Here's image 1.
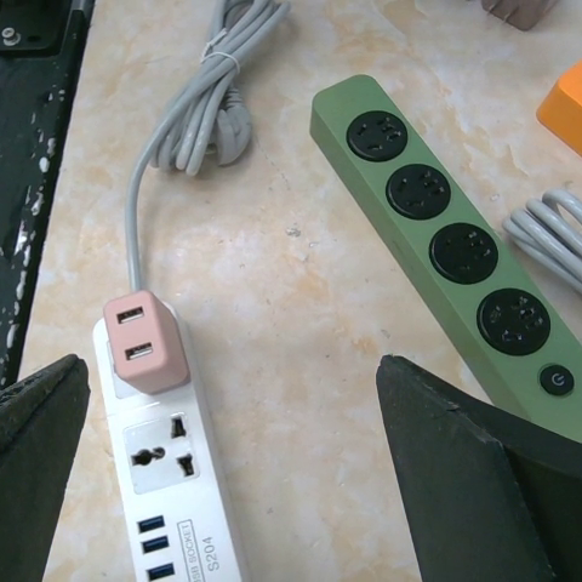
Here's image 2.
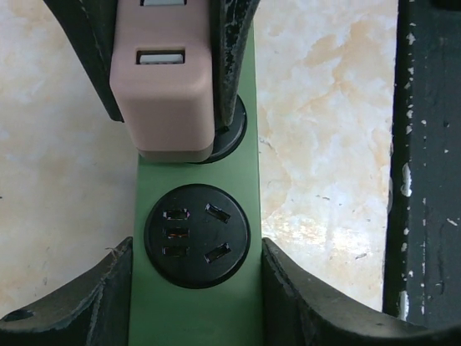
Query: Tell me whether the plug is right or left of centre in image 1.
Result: left
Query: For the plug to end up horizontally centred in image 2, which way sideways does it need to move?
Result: right
